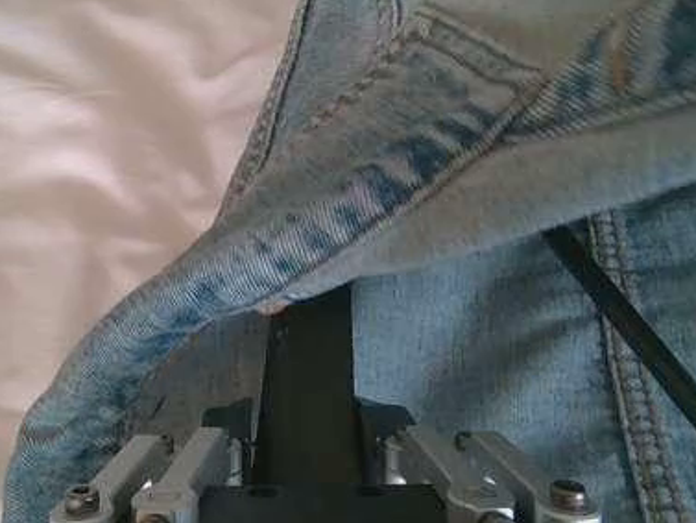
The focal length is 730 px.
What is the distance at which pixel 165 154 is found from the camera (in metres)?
0.350

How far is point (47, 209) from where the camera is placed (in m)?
0.335

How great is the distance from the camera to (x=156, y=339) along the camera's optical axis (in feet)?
0.751

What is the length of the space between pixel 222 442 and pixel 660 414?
149 mm

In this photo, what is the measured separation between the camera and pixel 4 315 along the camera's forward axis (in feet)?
0.986

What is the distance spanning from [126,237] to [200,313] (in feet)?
0.400

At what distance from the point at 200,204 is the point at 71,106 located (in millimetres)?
104

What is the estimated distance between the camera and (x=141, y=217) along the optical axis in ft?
1.077

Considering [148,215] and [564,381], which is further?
[148,215]

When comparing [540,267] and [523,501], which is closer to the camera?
[523,501]

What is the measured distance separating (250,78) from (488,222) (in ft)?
0.747

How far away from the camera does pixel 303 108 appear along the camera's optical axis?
0.261 m

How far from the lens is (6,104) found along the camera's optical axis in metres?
0.375

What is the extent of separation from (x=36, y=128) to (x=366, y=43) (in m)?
0.202

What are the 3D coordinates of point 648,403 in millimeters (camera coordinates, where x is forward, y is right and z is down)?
(244, 95, 45)

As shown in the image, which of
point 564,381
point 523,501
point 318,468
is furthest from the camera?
point 564,381

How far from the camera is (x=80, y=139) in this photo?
1.176ft

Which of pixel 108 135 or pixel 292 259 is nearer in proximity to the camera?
pixel 292 259

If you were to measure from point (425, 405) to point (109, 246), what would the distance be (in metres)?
0.161

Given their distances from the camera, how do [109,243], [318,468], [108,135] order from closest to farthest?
1. [318,468]
2. [109,243]
3. [108,135]

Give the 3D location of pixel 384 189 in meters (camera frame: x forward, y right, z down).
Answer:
(0.195, 0.009, -0.019)

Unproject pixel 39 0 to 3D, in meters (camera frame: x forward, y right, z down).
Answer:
(0.429, -0.190, -0.162)

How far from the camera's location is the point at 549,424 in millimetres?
243
